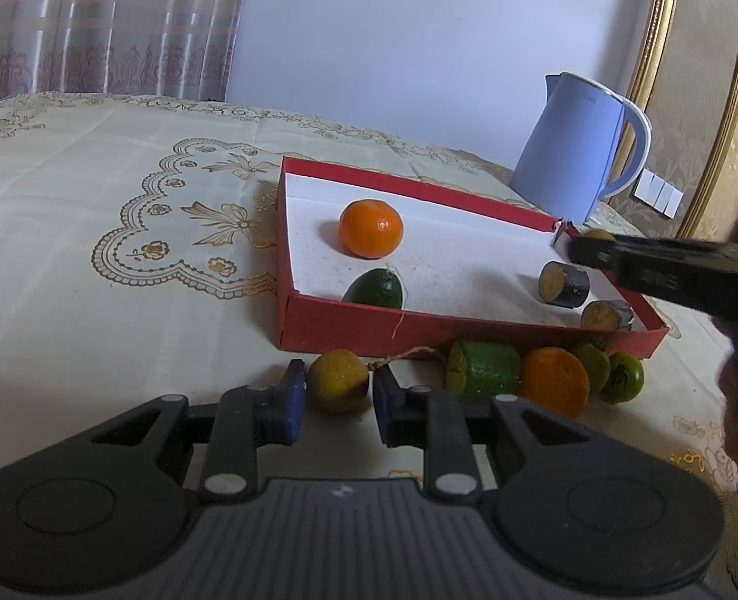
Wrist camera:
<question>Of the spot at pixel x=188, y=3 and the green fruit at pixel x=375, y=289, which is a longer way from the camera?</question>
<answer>The spot at pixel x=188, y=3</answer>
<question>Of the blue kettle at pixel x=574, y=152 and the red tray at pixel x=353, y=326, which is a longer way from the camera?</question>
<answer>The blue kettle</answer>
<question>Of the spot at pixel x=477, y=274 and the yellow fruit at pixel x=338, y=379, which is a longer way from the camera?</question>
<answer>The spot at pixel x=477, y=274</answer>
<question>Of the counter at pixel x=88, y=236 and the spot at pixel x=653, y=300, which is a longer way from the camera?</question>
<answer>The spot at pixel x=653, y=300</answer>
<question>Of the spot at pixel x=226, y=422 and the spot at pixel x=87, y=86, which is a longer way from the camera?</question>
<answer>The spot at pixel x=87, y=86</answer>
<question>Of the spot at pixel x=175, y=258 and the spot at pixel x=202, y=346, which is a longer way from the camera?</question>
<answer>The spot at pixel x=175, y=258</answer>
